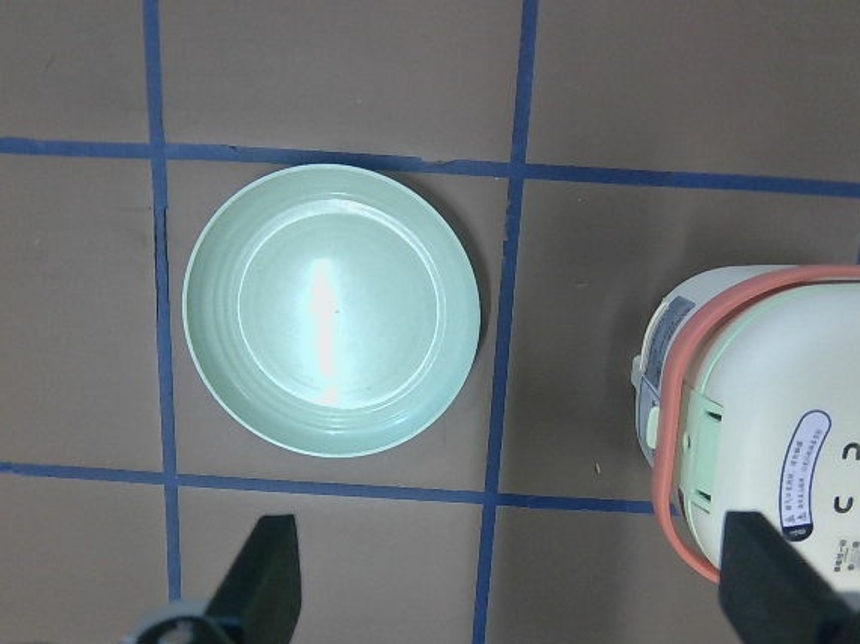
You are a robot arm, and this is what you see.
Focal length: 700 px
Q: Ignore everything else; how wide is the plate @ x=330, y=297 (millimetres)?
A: around 205mm
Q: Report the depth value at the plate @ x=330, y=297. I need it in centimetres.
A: around 48.8cm
